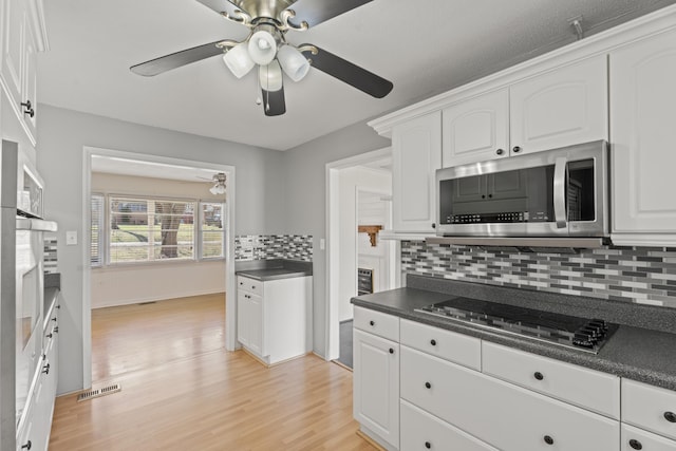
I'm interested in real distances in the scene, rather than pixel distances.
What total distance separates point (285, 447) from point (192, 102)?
2580 millimetres

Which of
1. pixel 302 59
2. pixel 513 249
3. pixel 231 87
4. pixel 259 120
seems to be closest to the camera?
pixel 302 59

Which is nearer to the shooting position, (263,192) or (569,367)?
(569,367)

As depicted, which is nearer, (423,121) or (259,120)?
(423,121)

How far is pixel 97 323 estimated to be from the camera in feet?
15.4

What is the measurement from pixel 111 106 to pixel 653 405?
3.66 m

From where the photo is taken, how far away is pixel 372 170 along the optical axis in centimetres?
438

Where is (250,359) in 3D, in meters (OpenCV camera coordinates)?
(-0.91, 1.39, 3.43)

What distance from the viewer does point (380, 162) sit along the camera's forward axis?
10.6 feet

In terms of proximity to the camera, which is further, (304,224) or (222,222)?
(222,222)

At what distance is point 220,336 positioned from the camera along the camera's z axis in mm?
4168

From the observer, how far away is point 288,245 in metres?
4.02

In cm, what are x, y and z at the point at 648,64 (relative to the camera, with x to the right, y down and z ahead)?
(123, -64, 131)

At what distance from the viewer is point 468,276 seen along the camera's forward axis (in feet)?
7.31

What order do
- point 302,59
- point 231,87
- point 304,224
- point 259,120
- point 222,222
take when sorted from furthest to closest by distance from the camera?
point 222,222, point 304,224, point 259,120, point 231,87, point 302,59

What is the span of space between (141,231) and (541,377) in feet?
21.6

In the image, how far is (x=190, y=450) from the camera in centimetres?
205

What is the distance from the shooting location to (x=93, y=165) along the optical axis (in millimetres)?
5156

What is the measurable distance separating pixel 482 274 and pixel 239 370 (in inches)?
94.7

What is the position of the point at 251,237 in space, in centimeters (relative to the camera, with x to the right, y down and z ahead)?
(-101, 14, 386)

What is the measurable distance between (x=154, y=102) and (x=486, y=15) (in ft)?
7.92

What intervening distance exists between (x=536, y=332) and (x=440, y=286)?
0.90 meters

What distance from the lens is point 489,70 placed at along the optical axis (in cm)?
216
